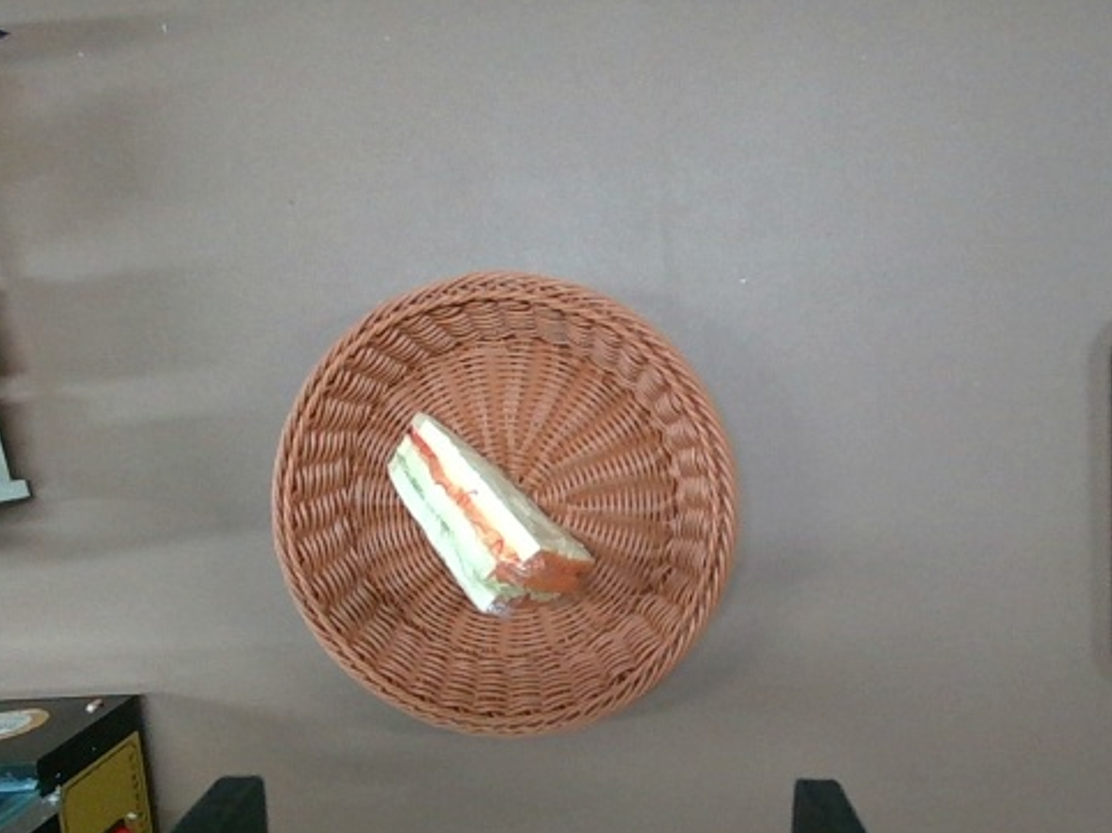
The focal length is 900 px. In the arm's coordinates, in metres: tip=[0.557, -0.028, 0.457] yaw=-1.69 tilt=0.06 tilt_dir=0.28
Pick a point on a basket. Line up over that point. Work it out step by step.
Basket: pixel (621, 404)
Going straight down, the gripper lands at: (598, 512)
Gap right in the picture: about 0.016 m
Gap up in the picture: about 0.072 m
Picture right, in the arm's axes = (cos(yaw), sin(yaw)) = (cos(-1.69), sin(-1.69)) = (-0.119, -0.993)
Picture up, in the arm's axes = (-sin(yaw), cos(yaw)) = (0.993, -0.119)
Move = gap right * picture right + gap up * picture up = 0.016 * (-0.119, -0.993) + 0.072 * (0.993, -0.119) = (0.070, -0.024) m
New position = tip + move = (0.557, -0.028) + (0.070, -0.024) = (0.627, -0.052) m
Length of the move = sqrt(0.070^2 + (-0.024)^2) = 0.074 m
Already lined up (within 0.02 m)? 0.074 >= 0.02, so no
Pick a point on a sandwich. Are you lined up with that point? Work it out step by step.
Sandwich: pixel (485, 515)
Going straight down, the gripper lands at: (598, 512)
Gap right in the picture: about -0.063 m
Gap up in the picture: about 0.010 m
Picture right, in the arm's axes = (cos(yaw), sin(yaw)) = (cos(-1.69), sin(-1.69)) = (-0.119, -0.993)
Picture up, in the arm's axes = (-sin(yaw), cos(yaw)) = (0.993, -0.119)
Move = gap right * picture right + gap up * picture up = -0.063 * (-0.119, -0.993) + 0.010 * (0.993, -0.119) = (0.017, 0.061) m
New position = tip + move = (0.557, -0.028) + (0.017, 0.061) = (0.574, 0.033) m
Length of the move = sqrt(0.017^2 + 0.061^2) = 0.063 m
Lined up (within 0.02 m)? 0.063 >= 0.02, so no
